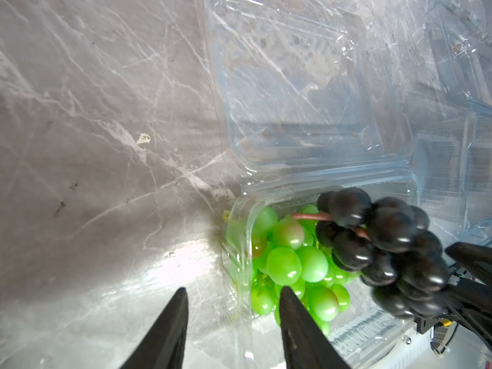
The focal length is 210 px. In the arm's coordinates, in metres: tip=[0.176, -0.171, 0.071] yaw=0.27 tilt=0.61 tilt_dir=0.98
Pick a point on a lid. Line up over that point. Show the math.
Lid: pixel (294, 54)
Where the gripper would land: (197, 251)
Error right in the image ≈ 0.084 m
Error up in the image ≈ 0.141 m
Image right, in the arm's axes = (cos(yaw), sin(yaw)) = (cos(0.27), sin(0.27)) = (0.964, 0.267)
Image up, in the arm's axes = (-sin(yaw), cos(yaw)) = (-0.267, 0.964)
Move = error right × image right + error up × image up = 0.084 × (0.964, 0.267) + 0.141 × (-0.267, 0.964) = (0.043, 0.158) m
Goal = tip + move = (0.176, -0.171) + (0.043, 0.158) = (0.219, -0.013) m
Length of the move = √(0.043² + 0.158²) = 0.164 m
Lined up before moving (within 0.02 m)? 0.164 ≥ 0.02, so no
